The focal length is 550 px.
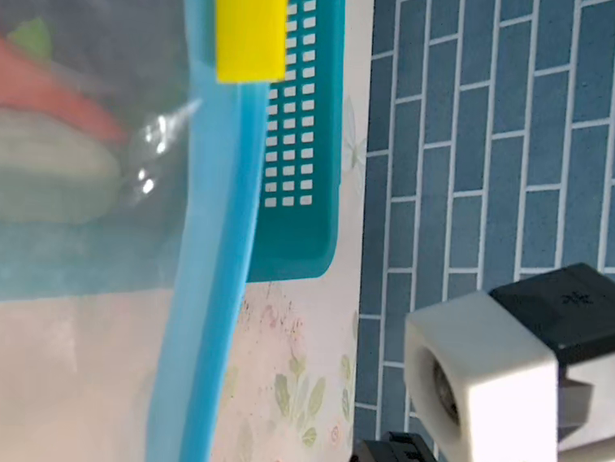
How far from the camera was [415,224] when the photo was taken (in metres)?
0.820

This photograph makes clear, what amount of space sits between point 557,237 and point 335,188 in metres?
0.417

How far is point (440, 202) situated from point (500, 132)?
102mm

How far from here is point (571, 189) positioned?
0.743 m

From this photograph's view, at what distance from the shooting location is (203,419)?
3.74 inches

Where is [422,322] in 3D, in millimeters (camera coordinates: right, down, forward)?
(26, 22, 137)

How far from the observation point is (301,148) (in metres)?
0.431

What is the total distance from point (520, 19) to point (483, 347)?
28.95 inches

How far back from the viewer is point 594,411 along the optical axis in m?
0.135

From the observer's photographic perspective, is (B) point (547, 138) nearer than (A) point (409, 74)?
Yes

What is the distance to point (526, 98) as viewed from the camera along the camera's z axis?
77.5cm

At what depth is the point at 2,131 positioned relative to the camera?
7.49 inches

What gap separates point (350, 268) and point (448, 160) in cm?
19.5

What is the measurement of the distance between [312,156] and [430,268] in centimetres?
41.9

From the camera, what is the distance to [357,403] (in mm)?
827

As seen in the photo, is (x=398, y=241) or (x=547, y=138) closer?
(x=547, y=138)

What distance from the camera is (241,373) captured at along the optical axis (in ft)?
1.645

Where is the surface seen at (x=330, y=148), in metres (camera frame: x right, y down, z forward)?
(0.011, -0.052, 0.426)

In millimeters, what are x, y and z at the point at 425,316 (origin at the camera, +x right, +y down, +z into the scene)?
(27, 21, 139)

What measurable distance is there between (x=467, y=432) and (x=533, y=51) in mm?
729
